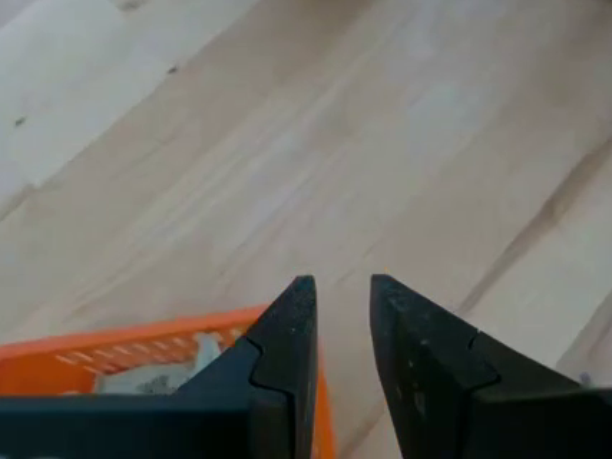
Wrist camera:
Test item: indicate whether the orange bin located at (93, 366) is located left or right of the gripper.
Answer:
left
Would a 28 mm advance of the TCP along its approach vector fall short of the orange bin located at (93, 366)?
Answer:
yes
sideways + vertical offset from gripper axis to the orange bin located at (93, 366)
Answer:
left 91 mm and down 66 mm
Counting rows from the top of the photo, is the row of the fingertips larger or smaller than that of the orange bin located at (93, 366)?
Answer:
smaller
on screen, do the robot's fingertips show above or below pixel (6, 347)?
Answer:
above
